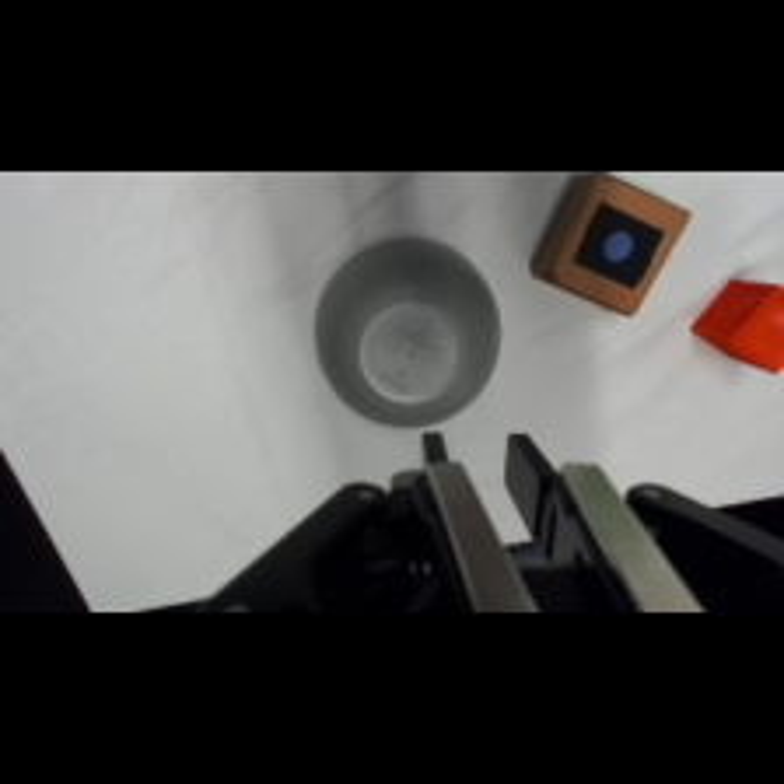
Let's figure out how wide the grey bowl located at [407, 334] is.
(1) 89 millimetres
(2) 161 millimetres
2

